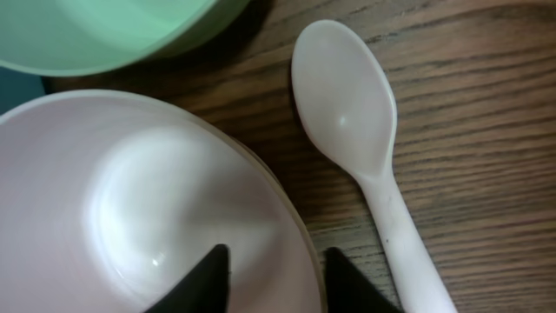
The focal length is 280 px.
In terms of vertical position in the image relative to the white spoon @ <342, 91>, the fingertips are further down.
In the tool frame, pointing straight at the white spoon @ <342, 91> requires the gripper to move up.
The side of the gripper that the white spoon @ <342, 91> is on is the right.
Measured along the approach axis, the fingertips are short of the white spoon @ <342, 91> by 30 millimeters.
